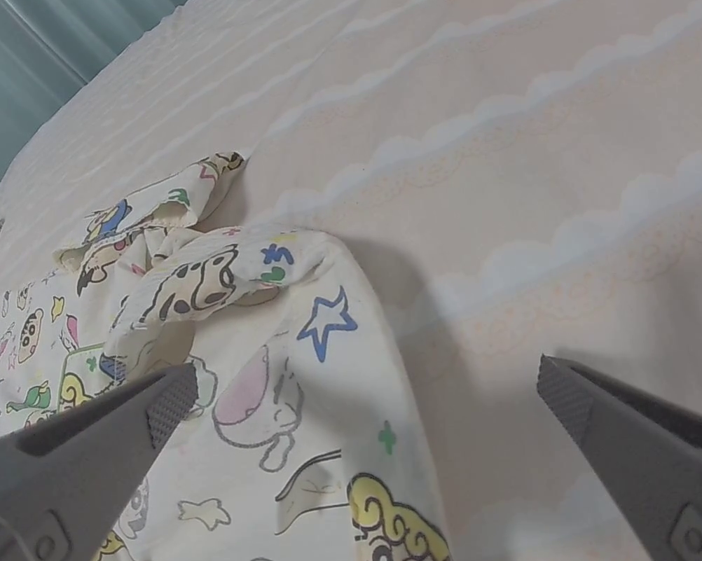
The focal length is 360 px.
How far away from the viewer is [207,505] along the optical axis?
126mm

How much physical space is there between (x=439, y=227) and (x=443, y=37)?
140 mm

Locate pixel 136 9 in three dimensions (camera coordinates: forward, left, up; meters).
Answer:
(1.011, 0.861, 0.991)

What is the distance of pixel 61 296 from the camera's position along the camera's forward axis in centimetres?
26.7

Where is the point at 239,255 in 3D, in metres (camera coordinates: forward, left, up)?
(0.129, 0.040, 0.008)

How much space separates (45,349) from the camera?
0.845 ft

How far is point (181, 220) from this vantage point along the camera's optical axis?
18.3cm

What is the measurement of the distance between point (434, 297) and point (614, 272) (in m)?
0.064

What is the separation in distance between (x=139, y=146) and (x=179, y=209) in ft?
0.817

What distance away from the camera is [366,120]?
7.38 inches

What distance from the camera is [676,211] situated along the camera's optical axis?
9.9 cm

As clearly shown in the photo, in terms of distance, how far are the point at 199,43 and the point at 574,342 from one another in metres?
0.595

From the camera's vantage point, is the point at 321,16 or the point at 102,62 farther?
the point at 102,62

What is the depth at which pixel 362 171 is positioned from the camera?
0.569ft

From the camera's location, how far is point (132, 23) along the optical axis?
105.2 centimetres

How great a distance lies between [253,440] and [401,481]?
5.2 cm

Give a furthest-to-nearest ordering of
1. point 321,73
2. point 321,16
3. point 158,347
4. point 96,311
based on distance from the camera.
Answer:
point 321,16 → point 321,73 → point 96,311 → point 158,347

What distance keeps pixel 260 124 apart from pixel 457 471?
0.790ft

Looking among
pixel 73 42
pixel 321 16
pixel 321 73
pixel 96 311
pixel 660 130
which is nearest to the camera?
pixel 660 130

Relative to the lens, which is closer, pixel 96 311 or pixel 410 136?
pixel 410 136

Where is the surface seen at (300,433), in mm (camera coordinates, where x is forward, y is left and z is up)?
(115, 16, -49)

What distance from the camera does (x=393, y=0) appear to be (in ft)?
0.773

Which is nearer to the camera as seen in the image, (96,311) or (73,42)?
(96,311)
